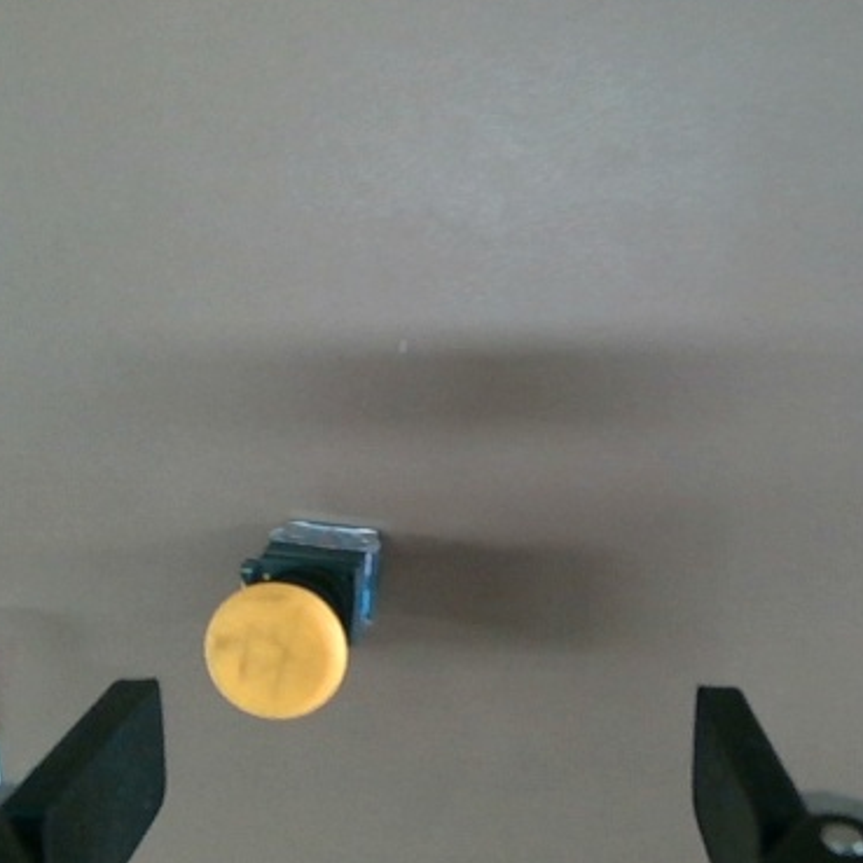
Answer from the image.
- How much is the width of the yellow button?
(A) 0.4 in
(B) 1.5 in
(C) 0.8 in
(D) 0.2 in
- (B)
